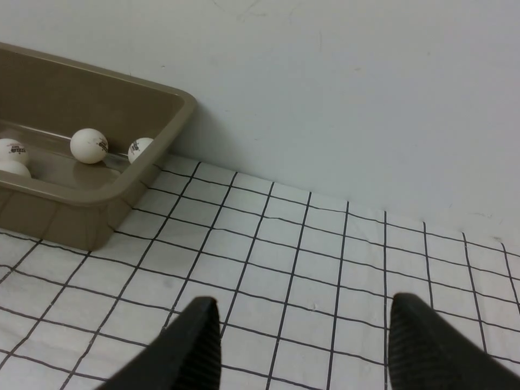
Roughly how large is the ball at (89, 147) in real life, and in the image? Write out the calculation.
Physical size ≈ 3.9 cm
Endpoints: (89, 128), (89, 163)
Apparent size = 163 − 128 = 35 px
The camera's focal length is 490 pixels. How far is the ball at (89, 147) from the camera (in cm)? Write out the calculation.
Distance from the camera = focal length × physical size / apparent size = 490 × 3.9 / 35 = 54.6 cm
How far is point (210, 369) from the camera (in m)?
0.10
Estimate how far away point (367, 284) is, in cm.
50.0
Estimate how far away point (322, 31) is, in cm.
49.4
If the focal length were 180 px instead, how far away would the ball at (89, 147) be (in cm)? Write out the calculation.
Distance from the camera = focal length × physical size / apparent size = 180 × 3.9 / 35 = 20.1 cm
